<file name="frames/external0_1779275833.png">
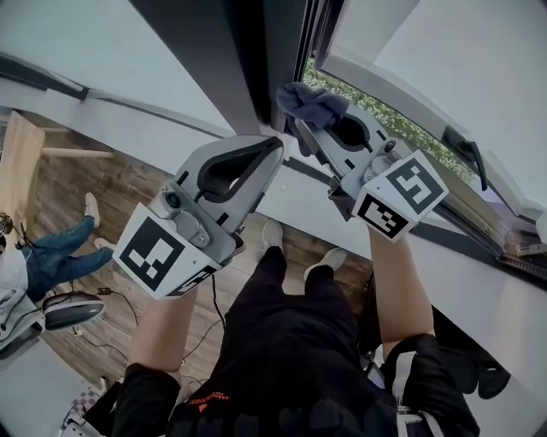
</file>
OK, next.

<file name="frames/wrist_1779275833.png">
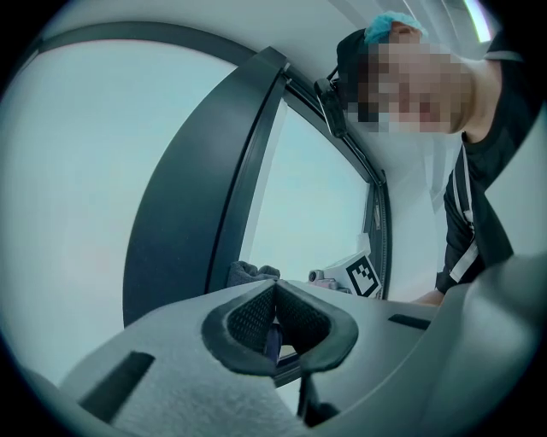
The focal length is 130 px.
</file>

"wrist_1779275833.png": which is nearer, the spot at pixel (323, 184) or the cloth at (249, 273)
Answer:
The cloth at (249, 273)
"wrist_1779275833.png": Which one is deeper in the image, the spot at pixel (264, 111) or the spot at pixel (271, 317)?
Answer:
The spot at pixel (264, 111)
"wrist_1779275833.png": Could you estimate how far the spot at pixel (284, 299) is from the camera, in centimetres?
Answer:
9 cm
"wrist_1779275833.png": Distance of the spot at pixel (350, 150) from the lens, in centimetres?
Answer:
53 cm
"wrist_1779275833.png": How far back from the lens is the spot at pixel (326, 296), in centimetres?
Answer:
7 cm
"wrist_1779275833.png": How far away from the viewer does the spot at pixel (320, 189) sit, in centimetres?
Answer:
50 cm
